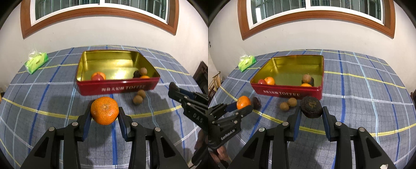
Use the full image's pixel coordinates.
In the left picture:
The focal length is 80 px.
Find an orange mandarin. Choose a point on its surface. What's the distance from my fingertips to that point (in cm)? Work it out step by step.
Where the fingertips would meet: at (104, 108), depth ≈ 13.1 cm
Orange mandarin: at (104, 112), depth ≈ 9.7 cm
Forward = object depth − fingertip depth = 9.7 − 13.1 = -3.4 cm
Right of the fingertips ≈ 0.1 cm
Down from the fingertips ≈ -0.4 cm
Straight-line distance = √(forward² + right² + down²) = √((-3.4)² + 0.1² + (-0.4)²) = 3.4 cm
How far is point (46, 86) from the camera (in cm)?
22.7
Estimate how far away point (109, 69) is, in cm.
28.6
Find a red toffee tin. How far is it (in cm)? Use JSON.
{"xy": [117, 88], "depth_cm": 19.9}
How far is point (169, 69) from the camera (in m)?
0.330
